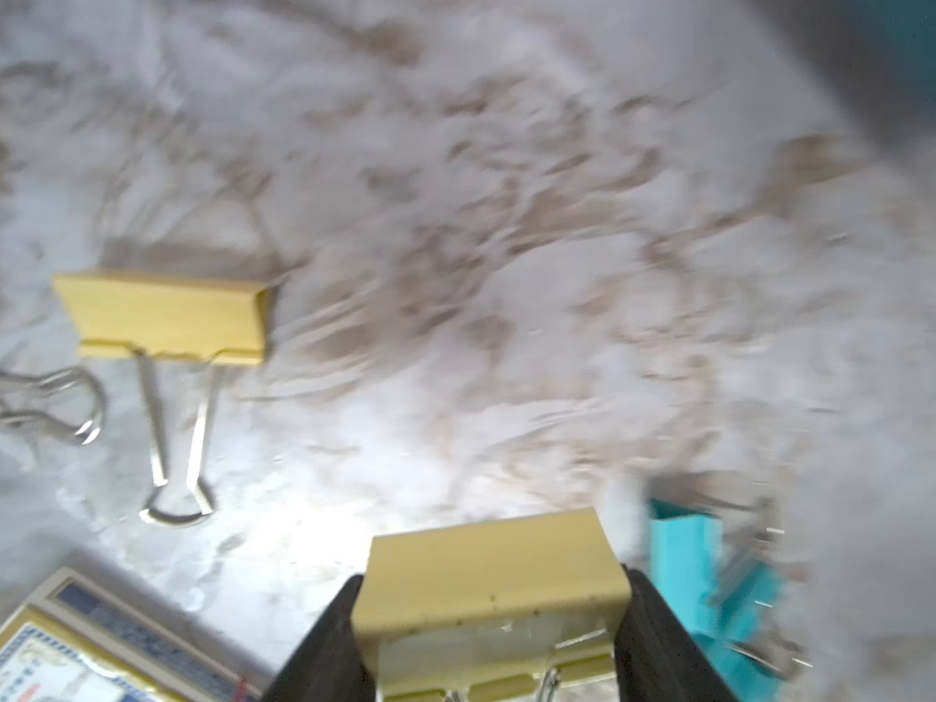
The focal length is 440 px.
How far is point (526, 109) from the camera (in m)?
0.160
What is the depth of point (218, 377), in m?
0.146
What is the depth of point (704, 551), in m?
0.174
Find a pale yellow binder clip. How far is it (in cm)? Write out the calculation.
Position in the image: (148, 317)
Opposite edges: (146, 522), (162, 275)
Span in the image = √((162 - 146)² + (522 - 275)²) = 248 px
Actual span ≈ 7.7 cm
Distance from the camera = focal length · actual span / span in the image = 440 · 7.7 / 248 = 13.7 cm
